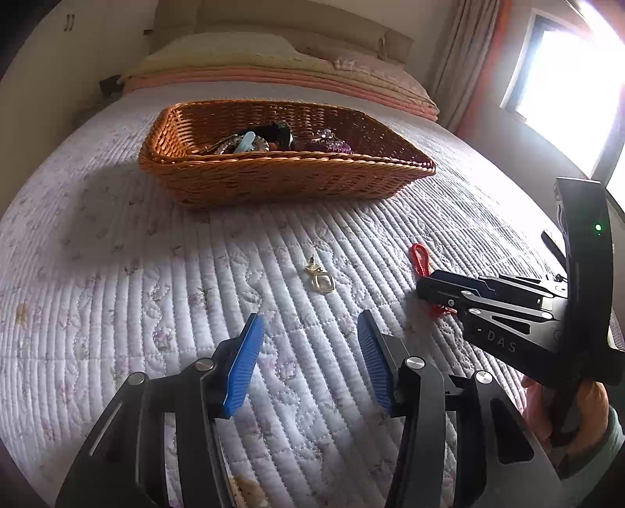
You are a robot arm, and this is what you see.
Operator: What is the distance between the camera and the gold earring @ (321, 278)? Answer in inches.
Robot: around 6.7 inches
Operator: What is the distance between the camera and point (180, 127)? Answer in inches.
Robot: around 8.9 inches
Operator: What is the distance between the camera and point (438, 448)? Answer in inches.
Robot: around 1.5 inches
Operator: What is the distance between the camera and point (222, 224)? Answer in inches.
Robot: around 7.3 inches
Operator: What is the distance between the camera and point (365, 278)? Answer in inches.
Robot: around 7.1 inches
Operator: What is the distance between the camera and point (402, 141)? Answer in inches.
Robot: around 10.4 inches
